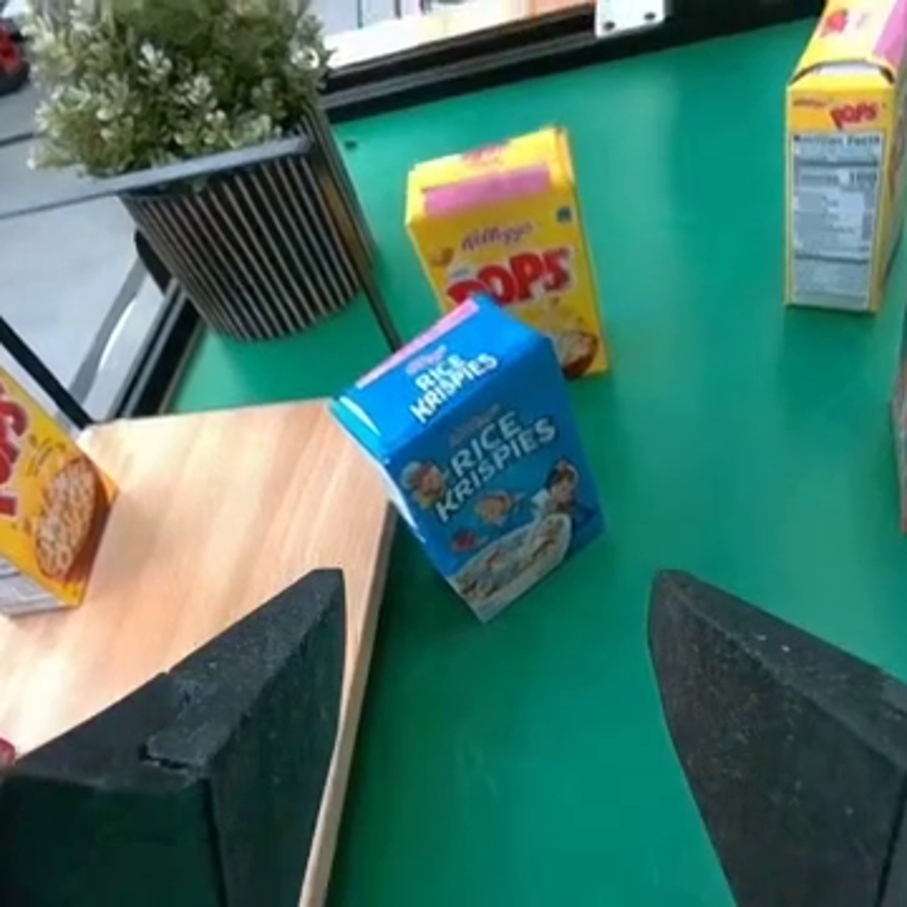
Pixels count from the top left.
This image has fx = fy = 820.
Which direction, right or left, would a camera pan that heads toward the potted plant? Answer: left
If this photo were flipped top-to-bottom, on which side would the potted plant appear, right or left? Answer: left
